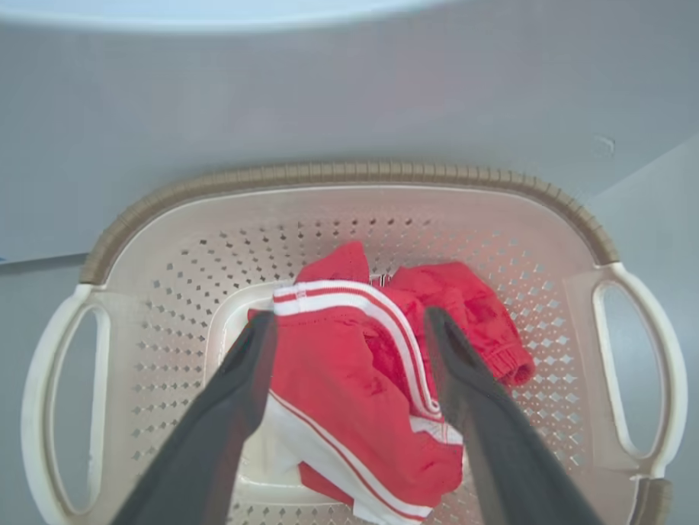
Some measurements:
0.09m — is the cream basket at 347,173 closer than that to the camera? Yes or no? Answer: No
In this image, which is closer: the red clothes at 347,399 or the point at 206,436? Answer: The point at 206,436
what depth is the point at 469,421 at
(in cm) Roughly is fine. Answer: Roughly 7cm
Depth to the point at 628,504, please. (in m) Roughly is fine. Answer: Roughly 0.17m
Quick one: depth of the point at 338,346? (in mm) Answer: Roughly 187mm
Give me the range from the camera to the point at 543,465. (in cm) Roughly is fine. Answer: Roughly 6cm
